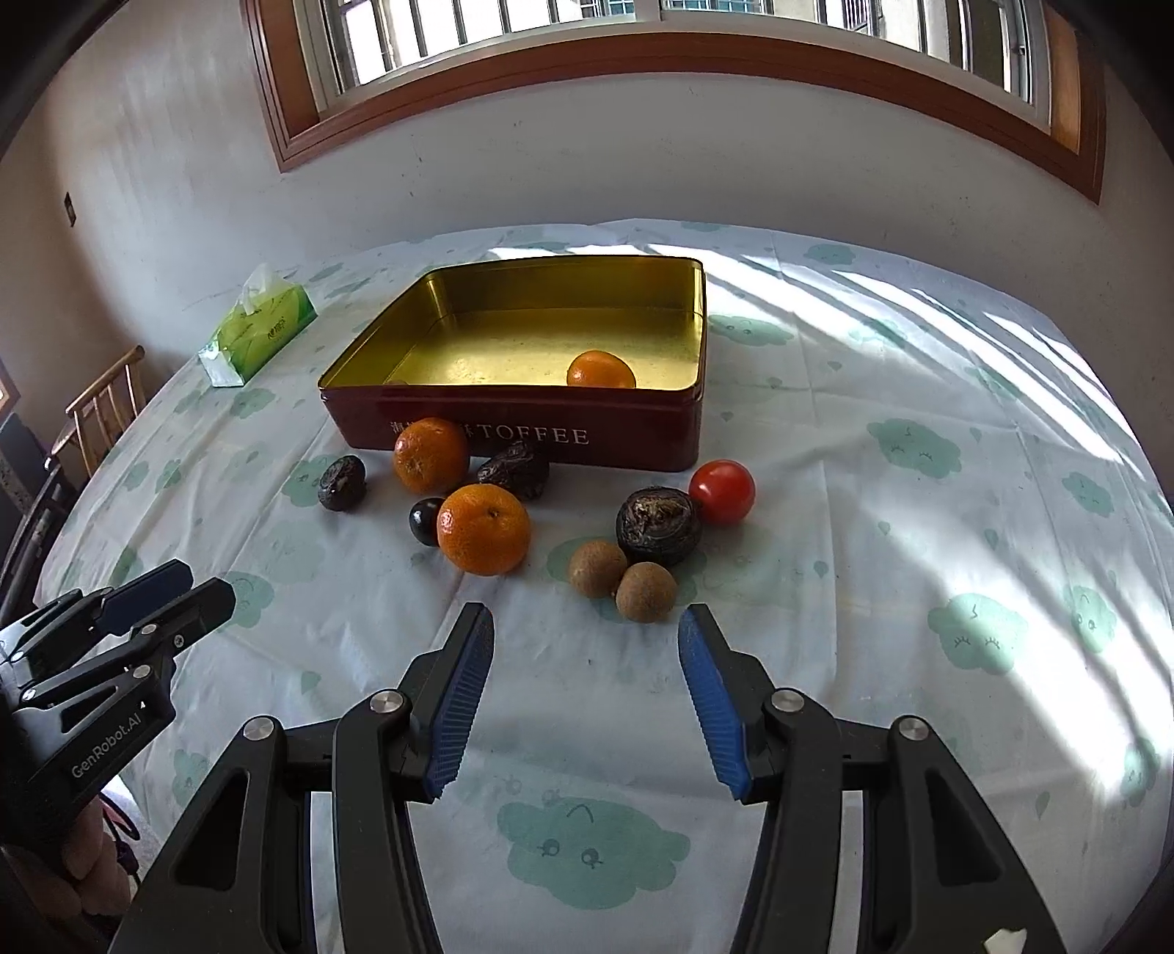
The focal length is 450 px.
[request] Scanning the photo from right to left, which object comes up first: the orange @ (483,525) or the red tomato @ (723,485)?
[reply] the red tomato
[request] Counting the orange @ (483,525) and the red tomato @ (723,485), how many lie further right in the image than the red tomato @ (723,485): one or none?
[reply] none
